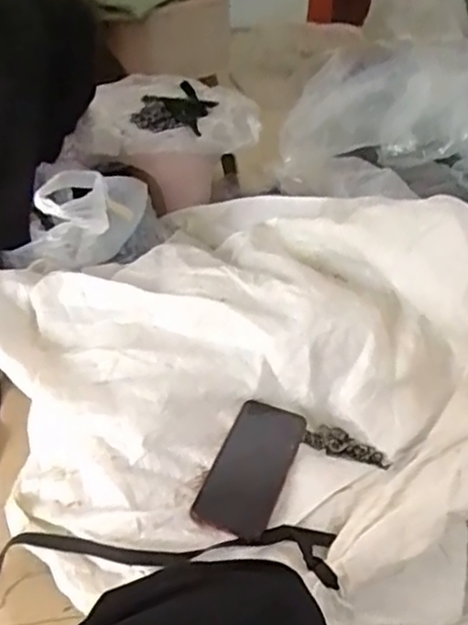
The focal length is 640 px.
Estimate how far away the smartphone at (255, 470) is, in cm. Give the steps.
Opposite edges: (274, 407), (223, 531)
True size parallel to the image plane ≈ 14.5 cm
Apparent size = √((274 − 223)² + (531 − 407)²) = 134 px
Depth = focal length × true size / apparent size = 640 × 14.5 / 134 = 69.3 cm
